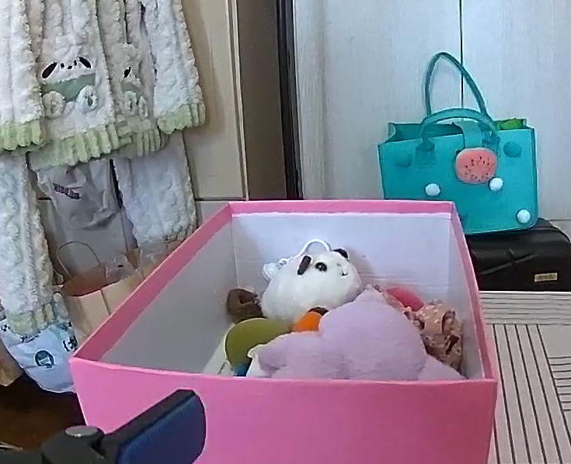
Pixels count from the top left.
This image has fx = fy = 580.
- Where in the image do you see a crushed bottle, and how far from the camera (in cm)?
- no crushed bottle in this image
- need distance pixel x=121, y=154 to pixel x=64, y=313
- 39.6 centimetres
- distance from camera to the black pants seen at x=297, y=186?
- not visible
- Can you tell if pixel x=195, y=278 is closer to the camera than pixel x=368, y=398? Answer yes or no.
- no
